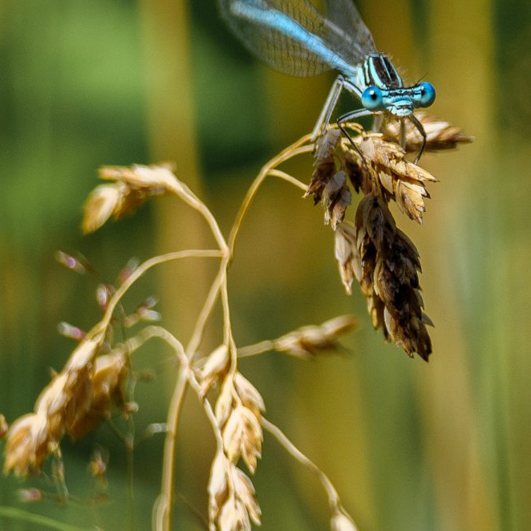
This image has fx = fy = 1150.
(1) Estimate depth: the tan colored husk at (66, 406).
Solution: About 0.073 m
(2) Please report the distance between the lens and the damselfly clinging to grass.
Solution: About 0.083 m
(3) Tell me the distance between the camera and the dark brown seed cluster.
Solution: About 0.068 m
(4) Find the depth of the brown seed head at (392, 277).
Solution: About 0.066 m
